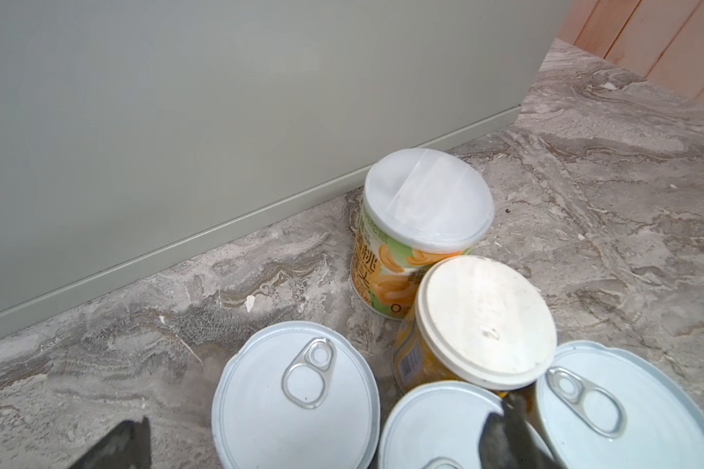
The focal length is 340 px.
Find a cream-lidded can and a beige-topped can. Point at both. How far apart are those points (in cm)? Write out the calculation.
Cream-lidded can: pixel (429, 211), depth ≈ 19.4 cm
Beige-topped can: pixel (477, 334), depth ≈ 16.1 cm
Gap across the image ≈ 5.8 cm
Depth gap = 19.4 - 16.1 = 3.3 cm
Distance = √(gap across the image² + depth gap²) = √(5.8² + 3.3²) = 6.7 cm
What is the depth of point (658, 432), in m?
0.152
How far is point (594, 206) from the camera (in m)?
0.324
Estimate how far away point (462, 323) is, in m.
0.165
